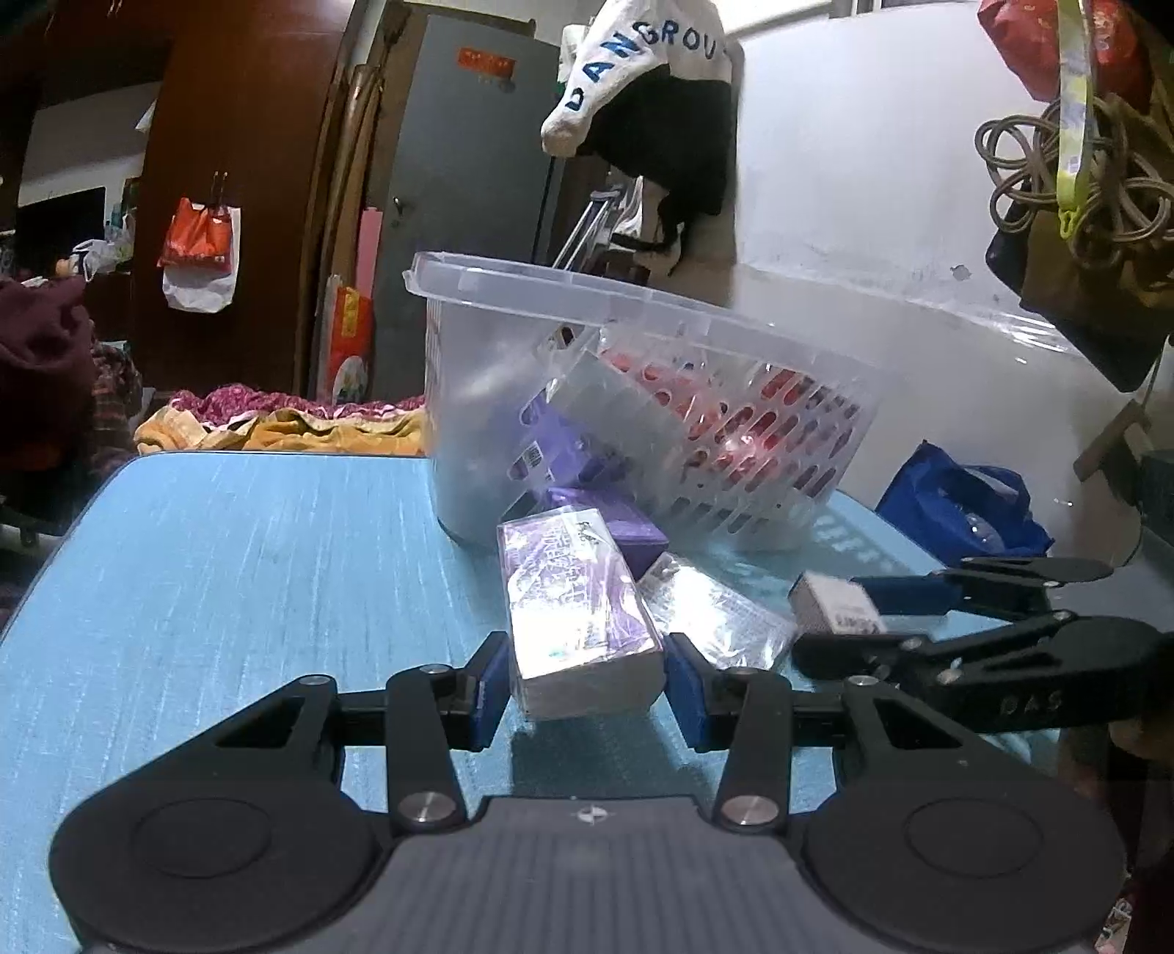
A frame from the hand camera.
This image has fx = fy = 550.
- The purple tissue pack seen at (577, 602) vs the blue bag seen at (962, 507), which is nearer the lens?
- the purple tissue pack
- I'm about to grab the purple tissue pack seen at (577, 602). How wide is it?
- ~38 millimeters
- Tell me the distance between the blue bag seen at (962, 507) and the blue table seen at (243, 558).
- ~835 millimeters
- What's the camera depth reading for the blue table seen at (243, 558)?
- ~209 millimeters
